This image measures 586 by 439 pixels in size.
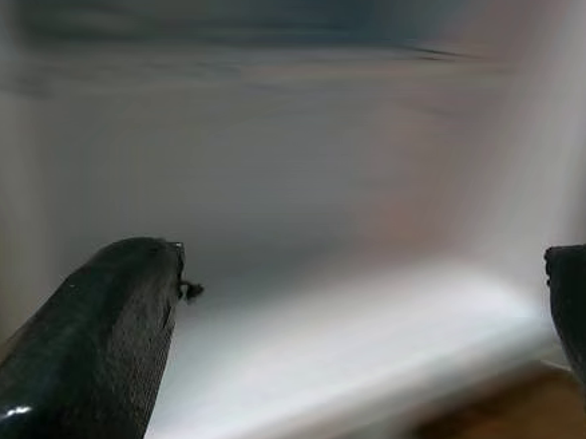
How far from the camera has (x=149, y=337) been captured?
0.275 ft

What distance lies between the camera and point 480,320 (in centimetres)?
40.9

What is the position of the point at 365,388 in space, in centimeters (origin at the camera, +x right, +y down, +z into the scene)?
(4.7, 10.9, 35.0)

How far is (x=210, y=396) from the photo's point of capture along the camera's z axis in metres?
0.34

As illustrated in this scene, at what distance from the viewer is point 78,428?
0.06 meters

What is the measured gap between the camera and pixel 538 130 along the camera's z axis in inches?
15.43

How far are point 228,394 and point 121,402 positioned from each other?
11.30 inches

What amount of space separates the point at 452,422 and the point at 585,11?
29.1 cm

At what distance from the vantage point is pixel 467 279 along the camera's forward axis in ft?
1.51

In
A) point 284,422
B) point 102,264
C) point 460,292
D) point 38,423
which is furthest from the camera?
point 460,292

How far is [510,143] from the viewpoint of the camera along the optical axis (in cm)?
41.6

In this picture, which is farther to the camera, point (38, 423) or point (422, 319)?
point (422, 319)

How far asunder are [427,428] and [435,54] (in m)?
0.30

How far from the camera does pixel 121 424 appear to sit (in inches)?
2.90

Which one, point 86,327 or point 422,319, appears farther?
point 422,319

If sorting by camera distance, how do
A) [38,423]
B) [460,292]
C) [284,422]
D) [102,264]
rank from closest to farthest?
[38,423] < [102,264] < [284,422] < [460,292]

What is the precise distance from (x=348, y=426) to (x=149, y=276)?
0.917 ft

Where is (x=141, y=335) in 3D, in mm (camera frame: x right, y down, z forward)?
(-22, 16, 79)

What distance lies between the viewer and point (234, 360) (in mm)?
373

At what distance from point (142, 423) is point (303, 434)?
10.14 inches

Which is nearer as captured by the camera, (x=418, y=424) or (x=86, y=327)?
(x=86, y=327)

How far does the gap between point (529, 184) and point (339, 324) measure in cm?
18.2

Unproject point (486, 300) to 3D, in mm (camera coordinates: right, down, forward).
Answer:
(156, 65, 431)
